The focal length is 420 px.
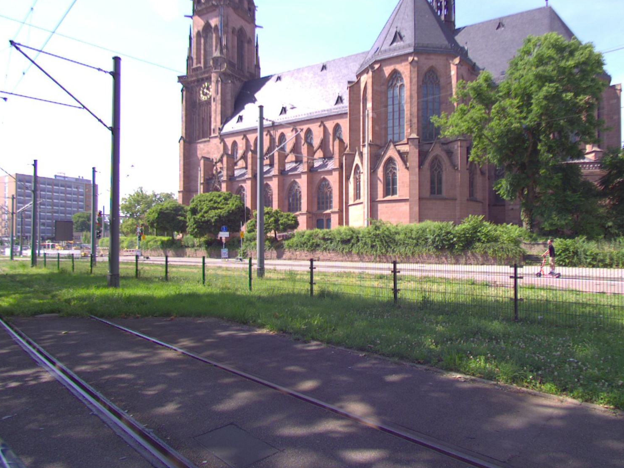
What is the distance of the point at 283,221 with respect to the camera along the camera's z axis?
1711 inches

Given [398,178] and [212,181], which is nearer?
[398,178]

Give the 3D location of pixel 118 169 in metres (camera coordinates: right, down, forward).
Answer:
(-6.39, -2.06, 14.06)

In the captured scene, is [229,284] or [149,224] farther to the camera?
[149,224]

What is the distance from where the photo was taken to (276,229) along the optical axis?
43.7 metres

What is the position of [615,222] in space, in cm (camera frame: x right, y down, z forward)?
(2221, -80, 2981)

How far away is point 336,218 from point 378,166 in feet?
46.5

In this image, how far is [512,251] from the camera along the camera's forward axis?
28564 mm

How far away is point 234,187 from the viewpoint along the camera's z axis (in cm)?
6686

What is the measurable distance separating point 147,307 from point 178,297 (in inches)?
67.4

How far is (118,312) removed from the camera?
8.96 meters

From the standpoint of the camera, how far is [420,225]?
33.0 m

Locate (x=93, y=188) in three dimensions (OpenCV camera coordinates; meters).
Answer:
(-16.29, -3.32, 31.84)

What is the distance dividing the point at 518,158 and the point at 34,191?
3487 centimetres

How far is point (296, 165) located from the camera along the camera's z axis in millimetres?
65366

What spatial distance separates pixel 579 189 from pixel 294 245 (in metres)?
25.6

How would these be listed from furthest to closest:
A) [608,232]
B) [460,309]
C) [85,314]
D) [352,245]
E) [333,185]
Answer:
[333,185], [352,245], [608,232], [85,314], [460,309]

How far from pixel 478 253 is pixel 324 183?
31.8 metres

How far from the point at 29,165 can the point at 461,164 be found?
118 ft

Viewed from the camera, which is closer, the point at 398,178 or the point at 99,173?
the point at 99,173

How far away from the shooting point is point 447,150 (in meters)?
41.6

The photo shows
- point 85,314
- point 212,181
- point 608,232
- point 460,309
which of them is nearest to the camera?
point 460,309

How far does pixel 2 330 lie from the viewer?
7667mm
